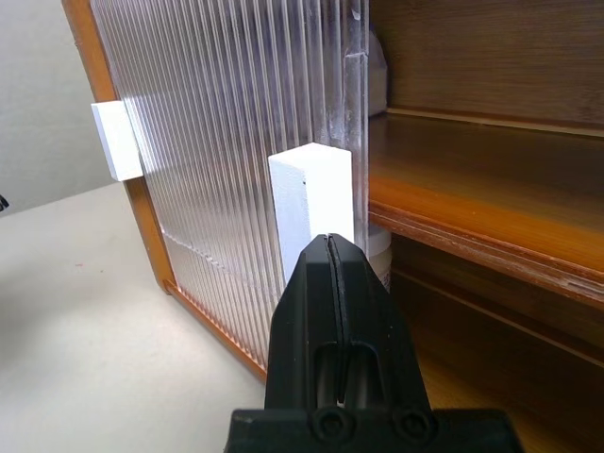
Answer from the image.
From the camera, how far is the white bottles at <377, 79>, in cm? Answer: It's roughly 30.2 centimeters from the lens.
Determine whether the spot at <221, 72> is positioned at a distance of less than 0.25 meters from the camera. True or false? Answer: true
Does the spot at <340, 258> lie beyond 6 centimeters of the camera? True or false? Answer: true
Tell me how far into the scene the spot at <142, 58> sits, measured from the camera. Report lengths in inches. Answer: Estimated at 8.4 inches.
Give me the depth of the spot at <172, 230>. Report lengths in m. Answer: Looks like 0.274 meters.
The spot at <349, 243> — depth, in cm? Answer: Maybe 10.0 centimeters.
